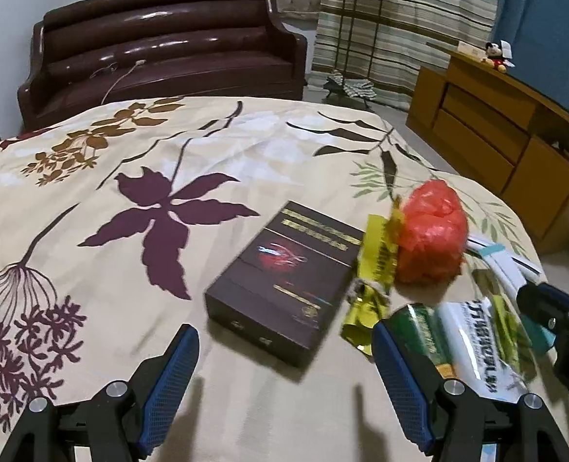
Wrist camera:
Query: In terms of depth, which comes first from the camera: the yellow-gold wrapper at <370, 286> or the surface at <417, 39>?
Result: the yellow-gold wrapper at <370, 286>
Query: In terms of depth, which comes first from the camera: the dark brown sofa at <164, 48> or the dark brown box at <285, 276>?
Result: the dark brown box
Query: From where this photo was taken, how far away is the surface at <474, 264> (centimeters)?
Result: 19.3 cm
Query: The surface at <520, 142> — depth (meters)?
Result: 1.059 m
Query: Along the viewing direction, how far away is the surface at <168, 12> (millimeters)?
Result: 1640 mm
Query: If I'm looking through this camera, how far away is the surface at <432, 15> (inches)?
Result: 63.5 in
